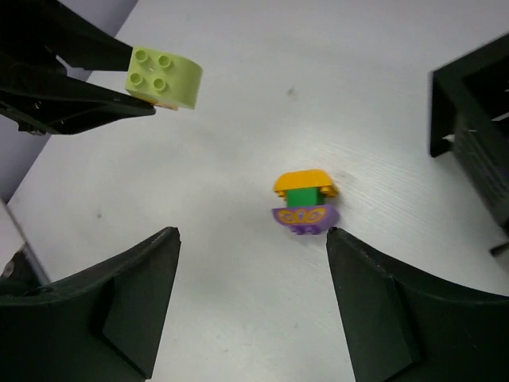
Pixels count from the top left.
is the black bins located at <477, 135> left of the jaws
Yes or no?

No.

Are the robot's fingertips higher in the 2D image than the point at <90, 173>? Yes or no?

No.

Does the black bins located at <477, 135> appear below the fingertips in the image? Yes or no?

No.

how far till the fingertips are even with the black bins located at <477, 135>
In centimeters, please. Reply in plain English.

The black bins located at <477, 135>: 5.8 centimetres.

